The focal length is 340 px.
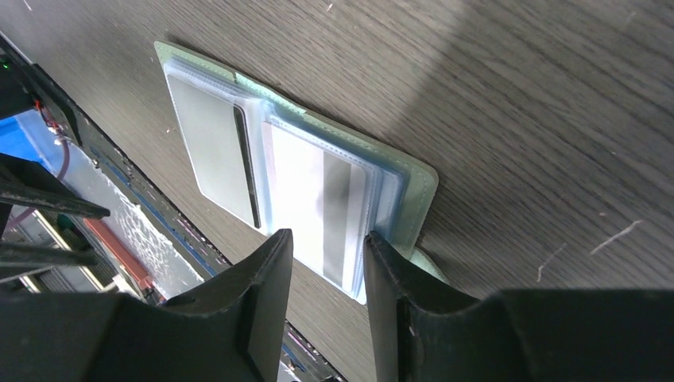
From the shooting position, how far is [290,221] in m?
0.179

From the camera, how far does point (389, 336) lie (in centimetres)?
8.2

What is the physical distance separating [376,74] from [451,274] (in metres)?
0.085

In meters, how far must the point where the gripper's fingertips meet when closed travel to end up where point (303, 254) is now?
0.045

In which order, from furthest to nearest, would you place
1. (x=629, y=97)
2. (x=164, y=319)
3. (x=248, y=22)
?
1. (x=248, y=22)
2. (x=629, y=97)
3. (x=164, y=319)

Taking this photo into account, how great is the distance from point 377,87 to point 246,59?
0.066 m

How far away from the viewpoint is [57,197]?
0.161m

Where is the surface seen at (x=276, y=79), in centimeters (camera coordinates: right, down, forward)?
(-2.4, -4.8, 14.3)

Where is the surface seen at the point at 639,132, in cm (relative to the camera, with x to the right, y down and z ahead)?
(6.8, -1.4, 7.5)

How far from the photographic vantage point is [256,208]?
0.647ft

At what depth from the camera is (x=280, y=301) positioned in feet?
0.380

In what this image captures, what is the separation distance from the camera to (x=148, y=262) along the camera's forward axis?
0.662 m

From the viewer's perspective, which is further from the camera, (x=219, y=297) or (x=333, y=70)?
(x=333, y=70)

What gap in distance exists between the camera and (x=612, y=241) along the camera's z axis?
0.092 metres

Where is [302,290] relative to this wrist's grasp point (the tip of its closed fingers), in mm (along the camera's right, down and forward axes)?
(-19, 52, 102)

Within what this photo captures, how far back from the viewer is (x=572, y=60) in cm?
7.6

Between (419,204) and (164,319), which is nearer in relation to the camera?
(164,319)

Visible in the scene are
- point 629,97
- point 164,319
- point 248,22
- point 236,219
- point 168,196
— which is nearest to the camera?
point 164,319

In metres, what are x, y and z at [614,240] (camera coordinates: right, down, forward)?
(0.076, 0.012, 0.092)

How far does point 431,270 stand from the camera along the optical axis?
0.141 m

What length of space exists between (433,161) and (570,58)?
4.8 centimetres

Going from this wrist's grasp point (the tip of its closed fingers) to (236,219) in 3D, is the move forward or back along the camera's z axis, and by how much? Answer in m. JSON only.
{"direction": "forward", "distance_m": 0.107}

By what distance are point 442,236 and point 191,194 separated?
227mm

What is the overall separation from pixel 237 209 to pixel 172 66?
3.43 inches

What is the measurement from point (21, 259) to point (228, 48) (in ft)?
0.433

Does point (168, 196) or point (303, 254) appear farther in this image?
point (168, 196)

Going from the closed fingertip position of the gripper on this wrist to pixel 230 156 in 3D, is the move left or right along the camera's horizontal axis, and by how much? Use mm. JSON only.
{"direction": "left", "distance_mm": 51}
